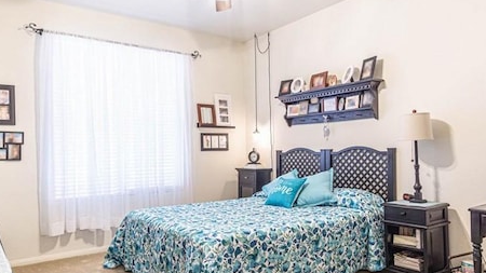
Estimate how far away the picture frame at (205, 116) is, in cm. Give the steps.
Endpoints: (206, 103), (206, 126)
True size ≈ 31.4 cm
Size in pixels = 126 - 103 = 23 px
Focal length ≈ 380 px
Distance from the camera = focal length * true size / size in pixels = 380 * 31.4 / 23 = 518.8 cm
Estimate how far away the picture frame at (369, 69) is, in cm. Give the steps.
Endpoints: (371, 56), (366, 79)
True size ≈ 23.9 cm
Size in pixels = sqrt((371 - 366)^2 + (79 - 56)^2) = 24 px
Distance from the camera = focal length * true size / size in pixels = 380 * 23.9 / 24 = 378.4 cm
